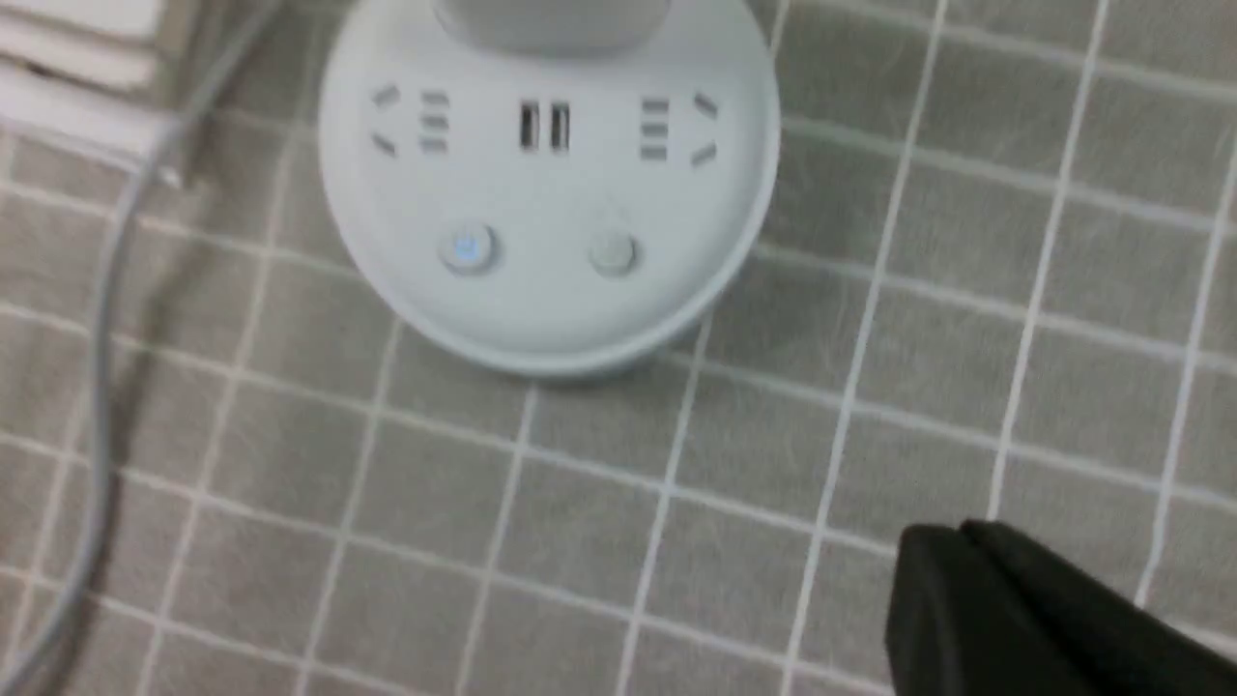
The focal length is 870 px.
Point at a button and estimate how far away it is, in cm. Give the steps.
Position in the image: (466, 247)
Endpoints: (439, 248), (493, 248)
Size in pixels = 493 - 439 = 54 px
Physical size ~ 1.5 cm
Distance = focal length * physical size / size in pixels = 870 * 1.5 / 54 = 24.2 cm
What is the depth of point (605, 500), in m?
0.274
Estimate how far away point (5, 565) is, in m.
0.281
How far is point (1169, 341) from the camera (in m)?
0.271
